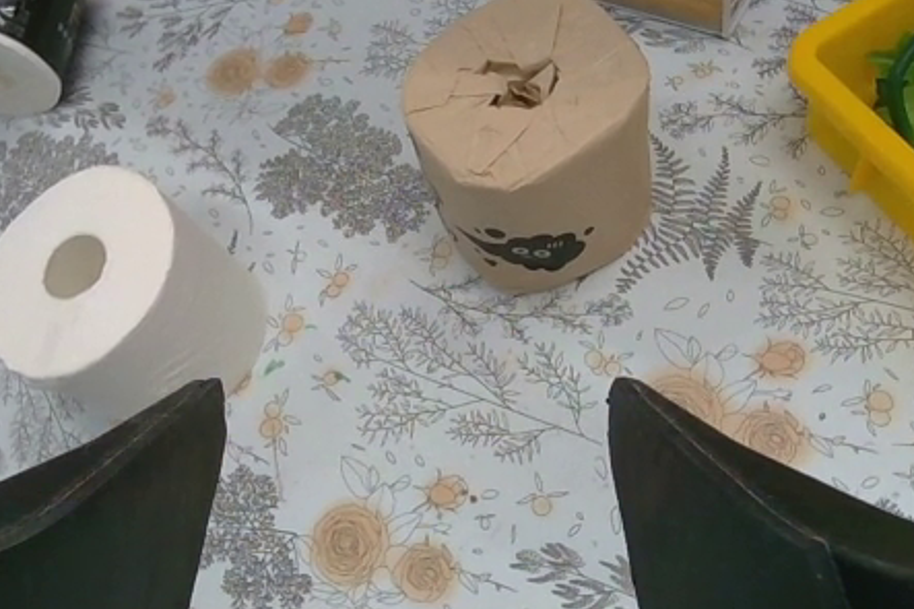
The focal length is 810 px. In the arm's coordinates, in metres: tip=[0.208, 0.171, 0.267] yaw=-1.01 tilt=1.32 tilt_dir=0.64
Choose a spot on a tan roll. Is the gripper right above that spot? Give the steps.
Tan roll: pixel (527, 131)
Going straight down, the gripper lands at: (573, 565)
Offset right in the picture ≈ 0.005 m (measured in the arm's xy plane; from this camera angle, the point appears left of the landing spot)
Offset up in the picture ≈ 0.160 m
Picture right, in the arm's axes = (cos(yaw), sin(yaw)) = (cos(-1.01), sin(-1.01)) = (0.532, -0.847)
Picture up, in the arm's axes = (-sin(yaw), cos(yaw)) = (0.847, 0.532)
Move = offset right × picture right + offset up × picture up = 0.005 × (0.532, -0.847) + 0.160 × (0.847, 0.532) = (0.138, 0.081) m
Target = tip + move = (0.208, 0.171) + (0.138, 0.081) = (0.346, 0.252) m
Length of the move = √(0.138² + 0.081²) = 0.160 m
Lined up (within 0.02 m)? 0.160 ≥ 0.02, so no
